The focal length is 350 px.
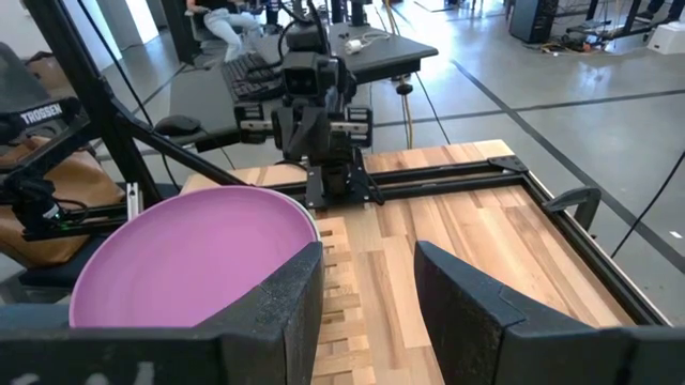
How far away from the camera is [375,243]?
60.2cm

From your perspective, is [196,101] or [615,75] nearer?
[196,101]

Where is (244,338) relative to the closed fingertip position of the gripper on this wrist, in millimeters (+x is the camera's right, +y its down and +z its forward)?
(-22, -2, -69)

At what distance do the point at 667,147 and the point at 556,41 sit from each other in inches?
102.58

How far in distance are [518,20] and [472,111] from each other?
246.3cm

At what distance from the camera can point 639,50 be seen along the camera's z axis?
12.152 feet

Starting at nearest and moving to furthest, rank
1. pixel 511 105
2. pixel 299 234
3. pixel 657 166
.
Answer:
pixel 299 234 < pixel 657 166 < pixel 511 105

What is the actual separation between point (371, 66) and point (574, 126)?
2321 mm

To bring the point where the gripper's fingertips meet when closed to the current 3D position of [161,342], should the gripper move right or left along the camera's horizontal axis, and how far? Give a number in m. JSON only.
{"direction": "left", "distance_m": 0.029}

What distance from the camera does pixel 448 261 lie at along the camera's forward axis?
0.291 feet

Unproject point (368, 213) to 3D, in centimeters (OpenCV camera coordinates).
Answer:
(5.4, 3.8, 67.1)

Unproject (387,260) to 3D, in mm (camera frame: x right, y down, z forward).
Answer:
(77, 109, 567)

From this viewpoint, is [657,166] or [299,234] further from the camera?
[657,166]

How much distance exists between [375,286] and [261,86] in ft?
2.44

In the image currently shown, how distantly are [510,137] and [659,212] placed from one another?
1007 millimetres

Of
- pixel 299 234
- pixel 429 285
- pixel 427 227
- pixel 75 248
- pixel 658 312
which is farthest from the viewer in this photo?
pixel 75 248

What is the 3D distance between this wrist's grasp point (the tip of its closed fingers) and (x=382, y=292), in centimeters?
43.2

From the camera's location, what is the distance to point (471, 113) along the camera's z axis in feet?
9.61

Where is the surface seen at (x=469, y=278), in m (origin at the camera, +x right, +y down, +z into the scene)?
(0.029, 0.019, 0.078)

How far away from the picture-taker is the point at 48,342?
35 mm

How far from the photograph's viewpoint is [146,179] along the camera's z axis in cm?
62.1

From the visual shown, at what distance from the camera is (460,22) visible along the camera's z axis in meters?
5.38

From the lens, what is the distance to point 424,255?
9.6cm

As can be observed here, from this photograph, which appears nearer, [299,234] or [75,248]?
[299,234]

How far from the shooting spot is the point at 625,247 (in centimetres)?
163.3

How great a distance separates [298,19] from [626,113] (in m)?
3.17

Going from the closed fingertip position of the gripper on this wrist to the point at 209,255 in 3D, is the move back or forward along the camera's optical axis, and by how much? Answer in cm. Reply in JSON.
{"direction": "forward", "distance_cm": 21.7}
